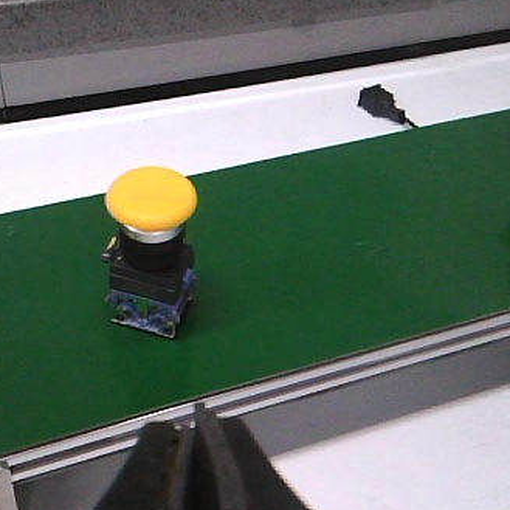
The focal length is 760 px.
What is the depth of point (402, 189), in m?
0.44
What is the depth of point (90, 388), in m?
0.34
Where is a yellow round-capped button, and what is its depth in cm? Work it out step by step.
Pixel: (151, 199)
Edges: (106, 199), (196, 199)
Size in the image = 196 - 106 = 90 px
True size ≈ 3.6 cm
Distance = focal length * true size / size in the image = 760 * 3.6 / 90 = 30.4 cm
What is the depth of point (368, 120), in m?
0.61
